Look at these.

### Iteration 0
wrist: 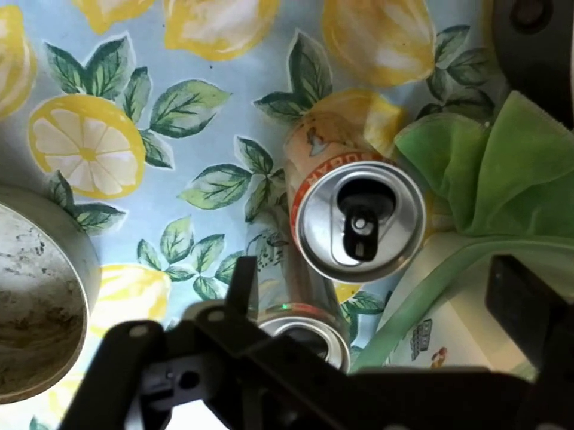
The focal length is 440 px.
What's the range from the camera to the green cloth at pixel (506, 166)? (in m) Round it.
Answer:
0.28 meters
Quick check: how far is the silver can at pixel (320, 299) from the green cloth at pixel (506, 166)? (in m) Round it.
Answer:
0.16 meters
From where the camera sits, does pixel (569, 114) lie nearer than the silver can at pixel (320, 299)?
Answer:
No
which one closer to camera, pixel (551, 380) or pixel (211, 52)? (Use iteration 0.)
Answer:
Pixel (551, 380)

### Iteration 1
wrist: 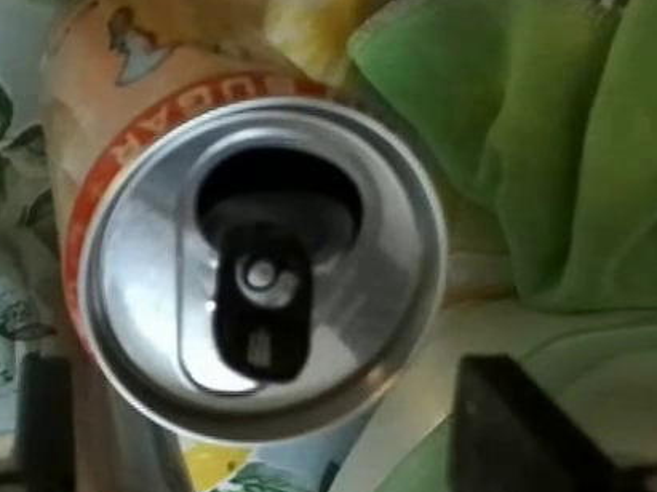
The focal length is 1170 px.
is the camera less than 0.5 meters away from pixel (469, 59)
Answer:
Yes
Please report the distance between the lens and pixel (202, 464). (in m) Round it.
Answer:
0.35 meters
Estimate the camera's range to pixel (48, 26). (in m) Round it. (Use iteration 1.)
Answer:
0.29 meters
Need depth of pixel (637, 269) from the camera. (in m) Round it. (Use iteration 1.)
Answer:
0.33 meters

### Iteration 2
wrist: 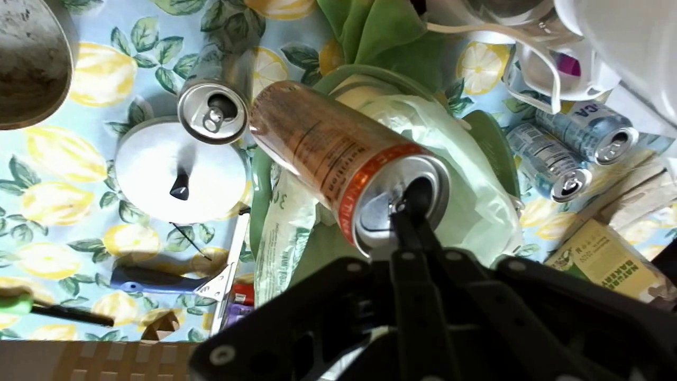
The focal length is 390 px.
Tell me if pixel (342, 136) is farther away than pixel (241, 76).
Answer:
No

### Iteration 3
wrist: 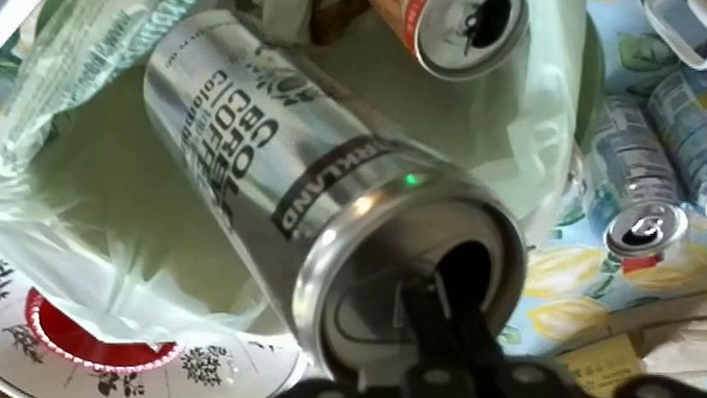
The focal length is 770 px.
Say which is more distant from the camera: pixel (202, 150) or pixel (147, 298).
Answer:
Pixel (147, 298)
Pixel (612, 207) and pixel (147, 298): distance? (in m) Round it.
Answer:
0.31 meters
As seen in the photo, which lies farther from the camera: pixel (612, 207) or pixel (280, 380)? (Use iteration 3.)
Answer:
Pixel (280, 380)
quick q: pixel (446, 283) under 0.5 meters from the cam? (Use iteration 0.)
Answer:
Yes
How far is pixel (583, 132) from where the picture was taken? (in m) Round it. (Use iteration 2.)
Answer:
0.47 meters
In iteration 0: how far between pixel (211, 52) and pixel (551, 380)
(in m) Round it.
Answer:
0.27 meters
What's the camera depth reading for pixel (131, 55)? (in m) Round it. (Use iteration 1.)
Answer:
0.20 meters
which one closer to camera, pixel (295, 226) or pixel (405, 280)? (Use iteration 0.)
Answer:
Pixel (295, 226)
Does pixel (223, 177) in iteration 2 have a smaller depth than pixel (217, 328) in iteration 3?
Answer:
No
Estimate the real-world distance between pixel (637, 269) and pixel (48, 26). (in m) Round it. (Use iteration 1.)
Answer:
0.16 meters
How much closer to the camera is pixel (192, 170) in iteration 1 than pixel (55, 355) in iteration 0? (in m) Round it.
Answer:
0.18 meters
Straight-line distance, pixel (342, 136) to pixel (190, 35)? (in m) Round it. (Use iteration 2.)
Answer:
0.31 meters
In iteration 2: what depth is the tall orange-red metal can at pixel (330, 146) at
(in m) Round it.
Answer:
0.19 meters
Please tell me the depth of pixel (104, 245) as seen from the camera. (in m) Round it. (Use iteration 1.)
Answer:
0.16 meters
